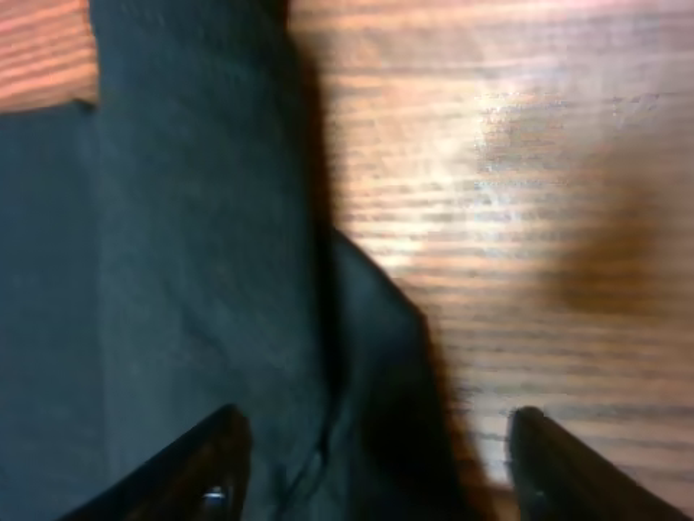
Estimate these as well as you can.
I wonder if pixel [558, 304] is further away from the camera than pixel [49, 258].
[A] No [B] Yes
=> A
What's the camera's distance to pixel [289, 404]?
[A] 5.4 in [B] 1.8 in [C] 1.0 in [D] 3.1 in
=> A
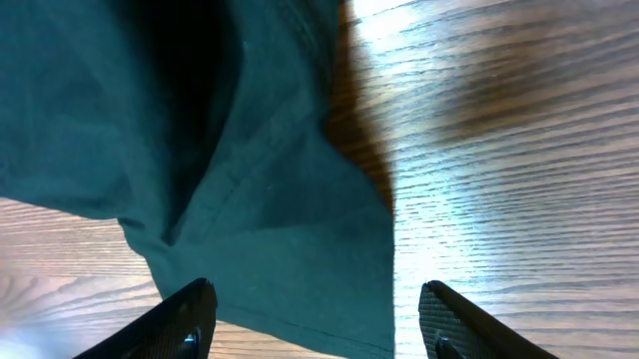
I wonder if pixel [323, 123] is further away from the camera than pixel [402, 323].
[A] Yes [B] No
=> B
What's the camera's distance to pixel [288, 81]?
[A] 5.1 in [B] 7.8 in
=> A
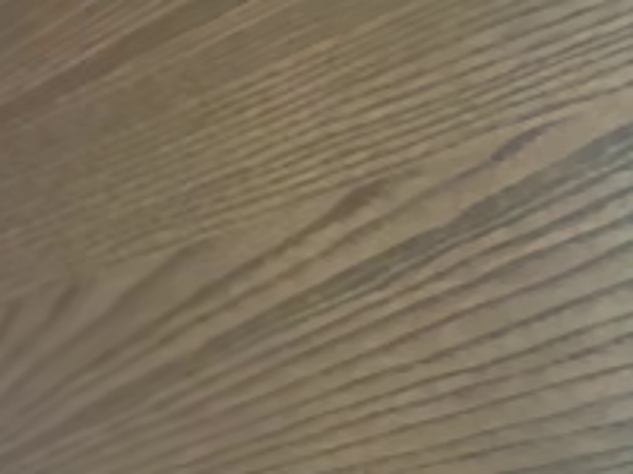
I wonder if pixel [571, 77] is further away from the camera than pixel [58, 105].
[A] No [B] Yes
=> A
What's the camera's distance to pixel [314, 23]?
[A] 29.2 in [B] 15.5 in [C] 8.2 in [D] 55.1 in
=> B
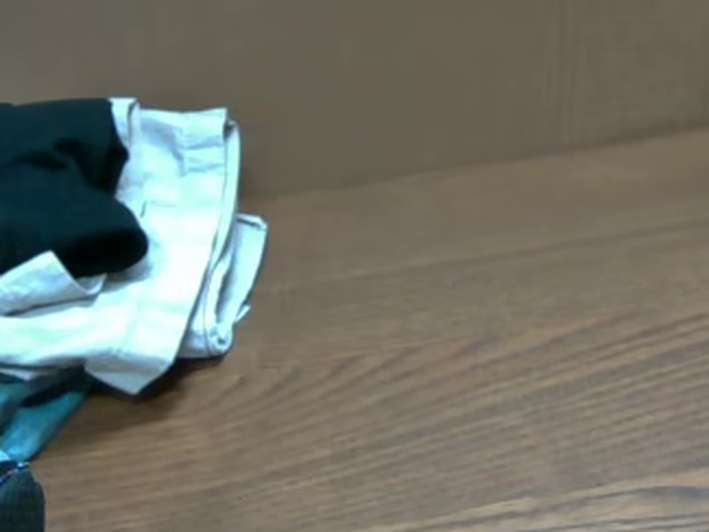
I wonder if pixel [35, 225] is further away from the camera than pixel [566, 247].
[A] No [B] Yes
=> A
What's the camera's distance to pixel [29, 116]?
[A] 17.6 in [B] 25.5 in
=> A
